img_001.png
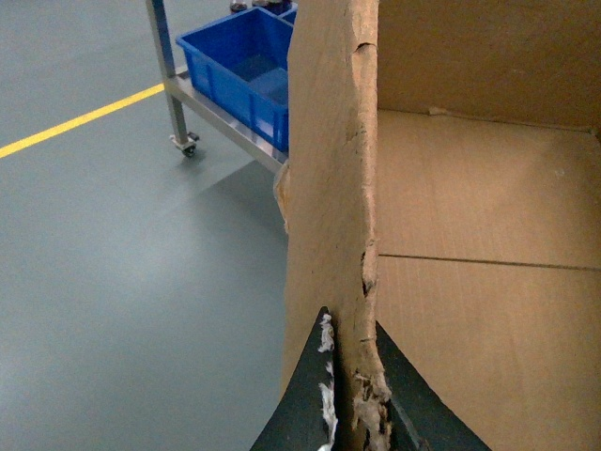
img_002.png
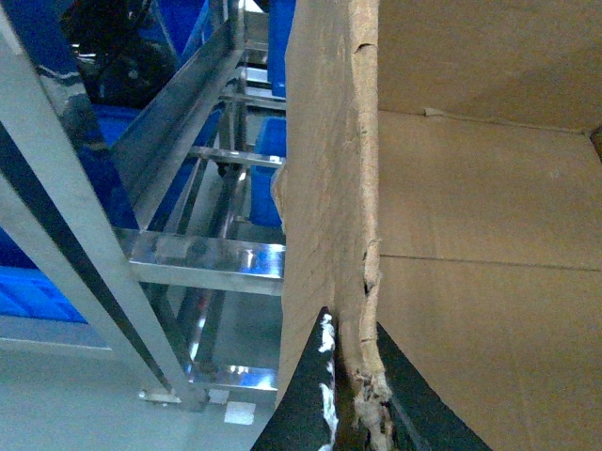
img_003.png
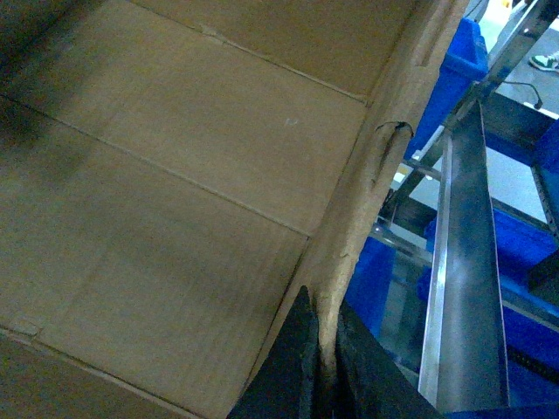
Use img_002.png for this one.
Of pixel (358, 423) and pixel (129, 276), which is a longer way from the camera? pixel (129, 276)
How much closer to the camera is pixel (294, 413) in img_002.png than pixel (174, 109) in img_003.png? 24.2 cm
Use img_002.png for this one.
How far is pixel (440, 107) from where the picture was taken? about 35.7 cm
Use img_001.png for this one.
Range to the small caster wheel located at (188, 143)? about 154.5 cm
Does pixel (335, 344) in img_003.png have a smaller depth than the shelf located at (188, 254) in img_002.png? yes
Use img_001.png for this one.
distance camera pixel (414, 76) about 31.8 cm
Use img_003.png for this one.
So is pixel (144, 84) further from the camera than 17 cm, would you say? yes
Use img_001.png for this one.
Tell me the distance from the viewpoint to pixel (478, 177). about 33.7 cm
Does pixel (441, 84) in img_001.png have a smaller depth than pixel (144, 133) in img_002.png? yes
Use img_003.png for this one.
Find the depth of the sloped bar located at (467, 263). about 43.9 cm
